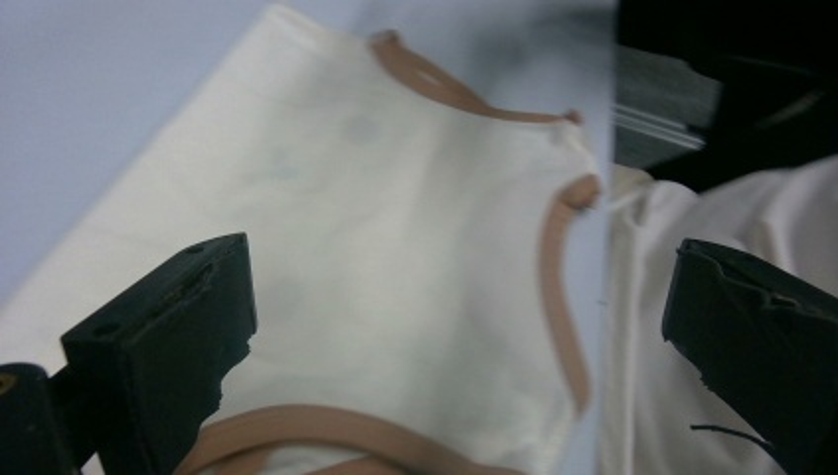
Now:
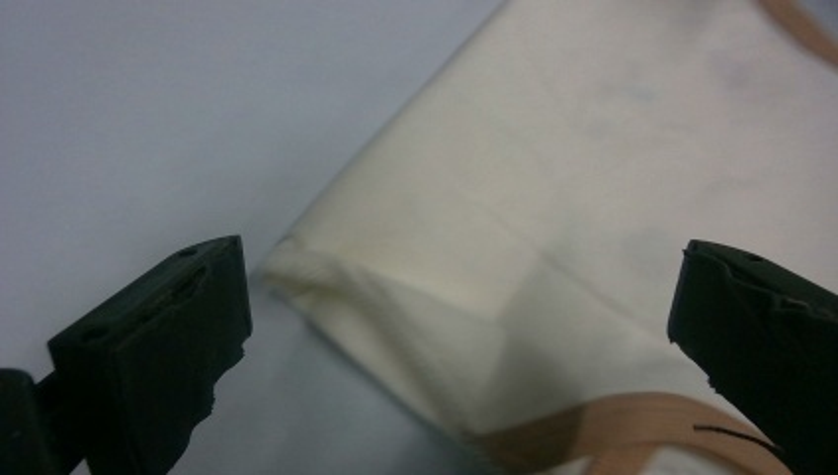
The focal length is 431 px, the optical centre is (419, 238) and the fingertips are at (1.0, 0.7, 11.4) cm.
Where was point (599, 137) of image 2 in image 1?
[242, 217]
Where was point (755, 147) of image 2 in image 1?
[377, 189]
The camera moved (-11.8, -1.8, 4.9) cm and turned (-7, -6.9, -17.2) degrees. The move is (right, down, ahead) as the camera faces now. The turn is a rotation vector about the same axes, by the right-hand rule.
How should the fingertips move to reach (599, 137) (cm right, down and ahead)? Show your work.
Same point in image 1: (242, 217)
Lens distortion: small
Without the rotation = (242, 217) rotated by (7, 6.9, 17.2) degrees = (318, 123)
Parallax in x = 318 - 599 = -281 px
Pixels from centre = 318 - 419 = -101 px
Depth = (focal length * move right - pixels from centre * move ahead) / parallax = (431 * (-11.8) - (-101) * 4.9) / (-281) = (-5085.8 - (-494.9)) / (-281) = -4590.9 / (-281) = 16.3 cm
Right of the camera = (x - centre x) * depth / focal length = (599 - 419) * 16.3 / 431 = 6.8 cm
Down from the camera = (y - centre y) * depth / focal length = (137 - 238) * 16.3 / 431 = -3.8 cm
From the fingertips = (right, down, depth) - fingertips = (6.8, -3.8, 16.3) - (1.0, 0.7, 11.4) = (5.8, -4.5, 4.9) cm
Between the fingers? no
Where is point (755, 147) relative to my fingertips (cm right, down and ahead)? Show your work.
Same point in image 1: (377, 189)
Lens distortion: small
Without the rotation = (377, 189) rotated by (7, 6.9, 17.2) degrees = (453, 133)
Parallax in x = 453 - 755 = -302 px
Pixels from centre = 453 - 419 = 34 px
Depth = (focal length * move right - pixels from centre * move ahead) / parallax = (431 * (-11.8) - 34 * 4.9) / (-302) = (-5085.8 - 166.6) / (-302) = -5252.4 / (-302) = 17.4 cm
Right of the camera: about 13.8 cm
Down from the camera: about -3.7 cm
From the fingertips = (right, down, depth) - fingertips = (13.8, -3.7, 17.4) - (1.0, 0.7, 11.4) = (12.8, -4.4, 6.0) cm
Between the fingers? no
